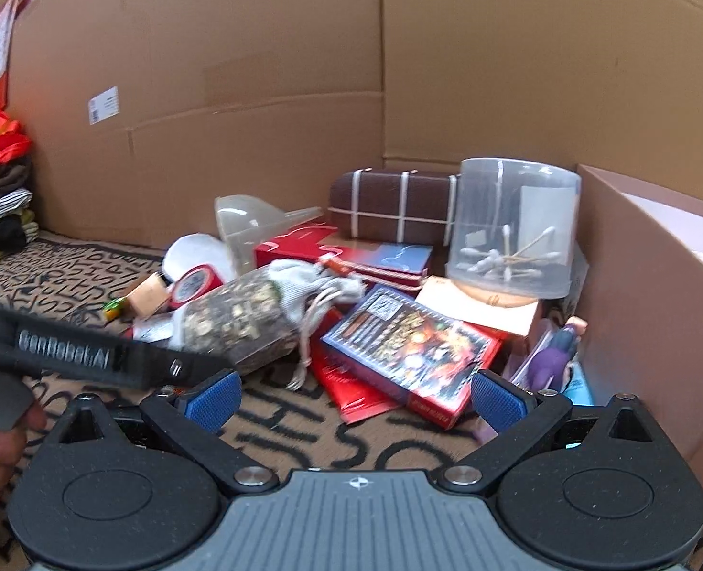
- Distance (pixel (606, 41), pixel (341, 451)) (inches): 14.6
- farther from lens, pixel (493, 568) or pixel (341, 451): pixel (341, 451)
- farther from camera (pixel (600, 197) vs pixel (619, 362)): pixel (600, 197)
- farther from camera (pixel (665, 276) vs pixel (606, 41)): pixel (606, 41)
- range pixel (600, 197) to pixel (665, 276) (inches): 4.4
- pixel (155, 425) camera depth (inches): 2.7
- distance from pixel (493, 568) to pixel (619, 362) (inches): 6.3
